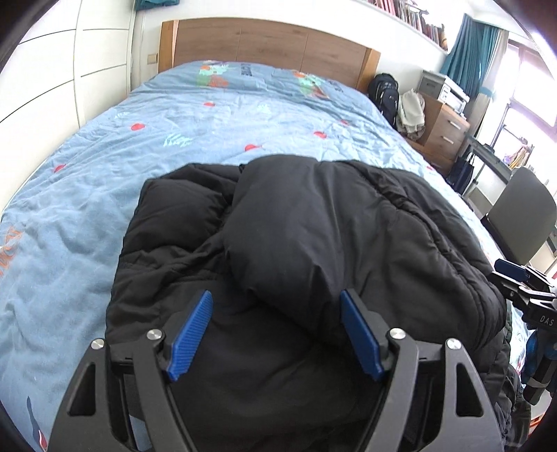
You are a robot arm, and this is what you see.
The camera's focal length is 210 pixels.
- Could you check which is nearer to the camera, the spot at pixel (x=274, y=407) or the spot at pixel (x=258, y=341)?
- The spot at pixel (x=274, y=407).
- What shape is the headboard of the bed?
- The headboard is rectangular.
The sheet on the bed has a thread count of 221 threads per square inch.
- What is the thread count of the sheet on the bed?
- 221 threads per square inch
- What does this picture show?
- A bundle of black fabric lies on a bed with light blue bedding in a bedroom, with blue-tipped gripper fingers in front of it.
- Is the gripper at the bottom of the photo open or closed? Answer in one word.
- Open
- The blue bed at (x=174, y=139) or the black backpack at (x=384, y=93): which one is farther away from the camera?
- The black backpack.
